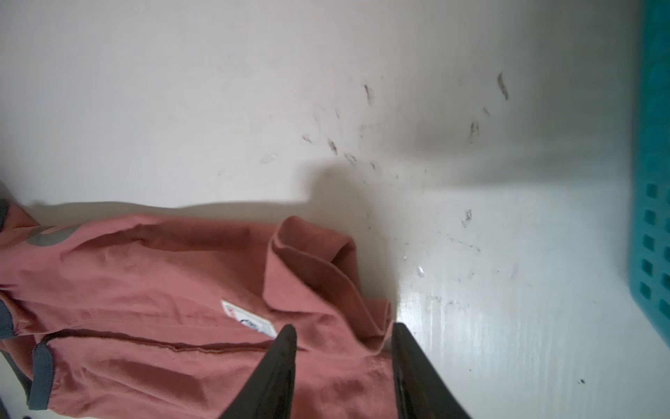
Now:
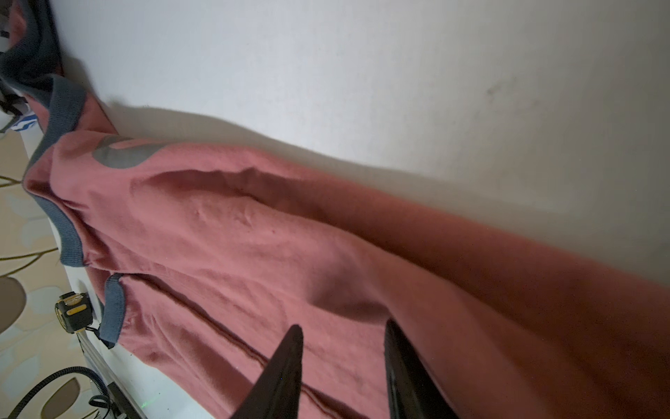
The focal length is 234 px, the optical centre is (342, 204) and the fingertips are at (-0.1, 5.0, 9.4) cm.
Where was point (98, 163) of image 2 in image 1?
[32, 246]
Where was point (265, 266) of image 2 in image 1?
[156, 276]
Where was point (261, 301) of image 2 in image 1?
[160, 301]
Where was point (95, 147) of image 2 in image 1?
[26, 237]
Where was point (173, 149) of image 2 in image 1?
[88, 225]
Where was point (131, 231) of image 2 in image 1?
[60, 289]
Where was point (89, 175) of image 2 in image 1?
[22, 257]
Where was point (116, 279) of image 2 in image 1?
[44, 344]
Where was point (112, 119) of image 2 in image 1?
[35, 217]
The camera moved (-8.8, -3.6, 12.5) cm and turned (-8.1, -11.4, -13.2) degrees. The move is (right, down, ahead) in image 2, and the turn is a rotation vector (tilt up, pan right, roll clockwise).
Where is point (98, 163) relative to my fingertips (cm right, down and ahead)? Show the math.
Same point in image 1: (32, 246)
Lens distortion: small
Corrected for the turn = (32, 246) rotated by (8.1, 11.4, 13.2) degrees = (136, 155)
Parallax in x = 136 - 98 = 38 px
Pixels from centre = 136 - 342 = -206 px
Depth = (focal length * move right - pixels from centre * move ahead) / parallax = (234 * (-8.8) - (-206) * 12.5) / 38 = (-2059.2 - (-2575)) / 38 = 515.8 / 38 = 13.6 cm
Right of the camera: about -14.2 cm
Down from the camera: about -2.2 cm
Offset = (right, down, depth) - fingertips = (-14.2, -2.2, 13.6) - (-0.1, 5.0, 9.4) = (-14.1, -7.2, 4.2) cm
Between the fingers? no
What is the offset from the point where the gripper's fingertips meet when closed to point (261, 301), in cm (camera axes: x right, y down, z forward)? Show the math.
Same point in image 1: (160, 301)
Lens distortion: small
Corrected for the turn = (160, 301) rotated by (8.1, 11.4, 13.2) degrees = (219, 223)
Parallax in y = 223 - 301 = -78 px
Pixels from centre = 223 - 204 = 19 px
Depth = (focal length * move down - pixels from centre * move ahead) / parallax = (234 * (-3.6) - 19 * 12.5) / (-78) = (-842.4 - 237.5) / (-78) = -1079.9 / (-78) = 13.8 cm
Right of the camera: about -4.8 cm
Down from the camera: about 5.3 cm
Offset = (right, down, depth) - fingertips = (-4.8, 5.3, 13.8) - (-0.1, 5.0, 9.4) = (-4.7, 0.3, 4.4) cm
Between the fingers? no
